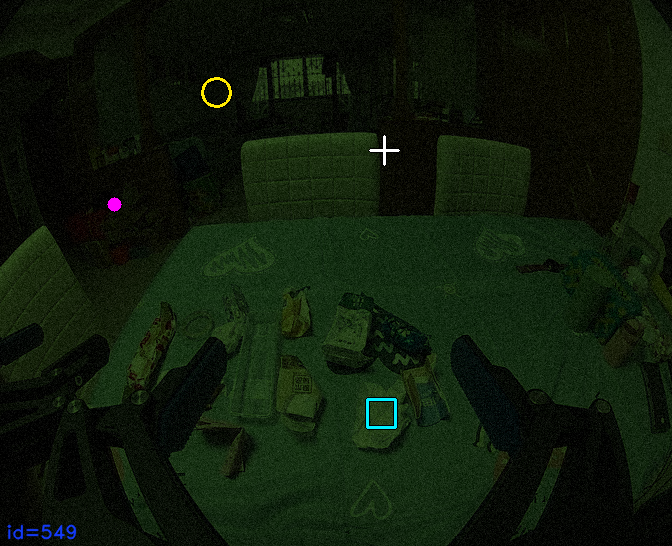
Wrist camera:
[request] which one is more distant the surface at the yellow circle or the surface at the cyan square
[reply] The surface at the yellow circle
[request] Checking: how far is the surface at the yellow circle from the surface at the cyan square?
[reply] Around 6.13 meters
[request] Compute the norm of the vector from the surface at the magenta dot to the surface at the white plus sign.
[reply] Around 2.36 meters
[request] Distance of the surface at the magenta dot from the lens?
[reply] Around 1.76 meters
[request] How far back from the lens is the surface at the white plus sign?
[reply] Around 1.88 meters
